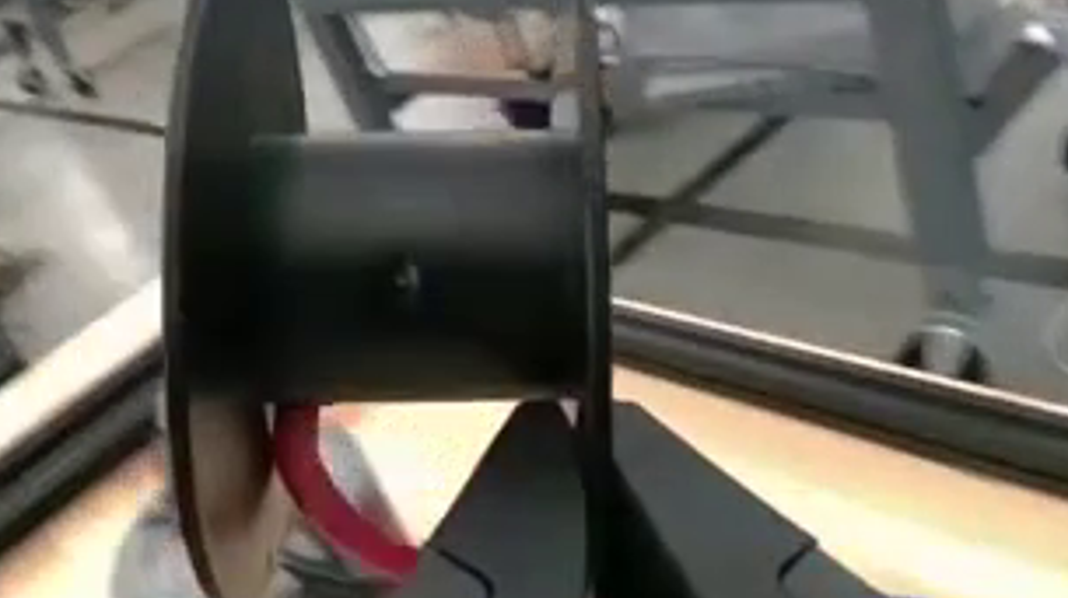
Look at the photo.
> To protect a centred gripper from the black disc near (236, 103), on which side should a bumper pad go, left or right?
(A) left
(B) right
A
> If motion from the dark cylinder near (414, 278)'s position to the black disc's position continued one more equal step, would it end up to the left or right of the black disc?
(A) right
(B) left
B
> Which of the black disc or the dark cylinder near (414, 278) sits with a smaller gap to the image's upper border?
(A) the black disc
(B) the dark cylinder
A
